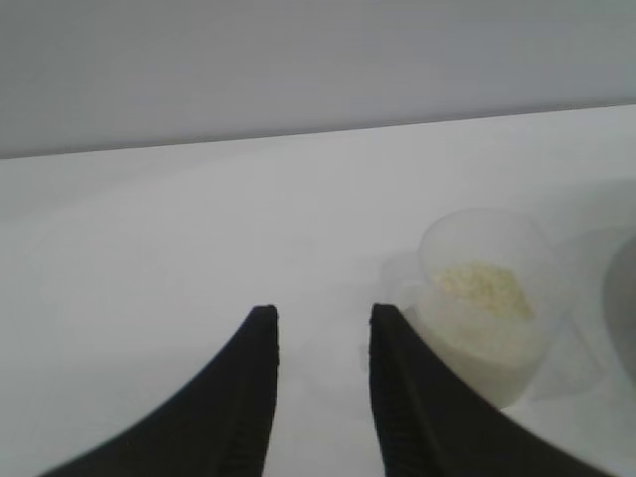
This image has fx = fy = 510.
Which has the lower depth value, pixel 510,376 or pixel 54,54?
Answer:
pixel 510,376
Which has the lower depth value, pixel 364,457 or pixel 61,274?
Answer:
pixel 364,457
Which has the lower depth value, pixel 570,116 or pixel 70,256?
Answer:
pixel 70,256
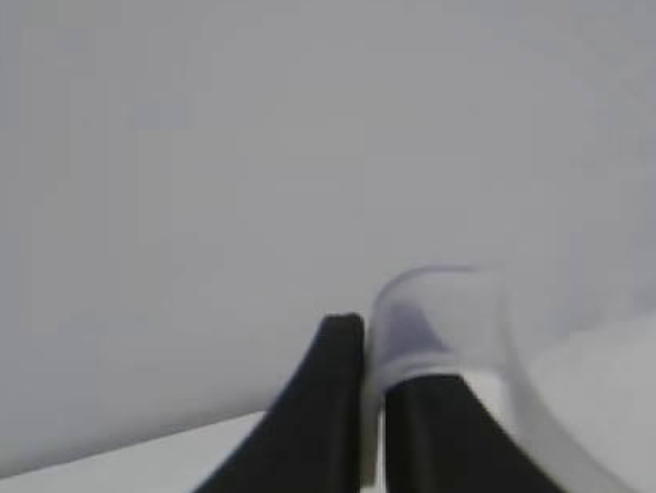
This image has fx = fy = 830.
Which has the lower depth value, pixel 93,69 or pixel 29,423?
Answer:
pixel 93,69
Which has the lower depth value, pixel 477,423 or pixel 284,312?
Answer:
pixel 477,423
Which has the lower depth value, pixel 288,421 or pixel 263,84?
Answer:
pixel 288,421
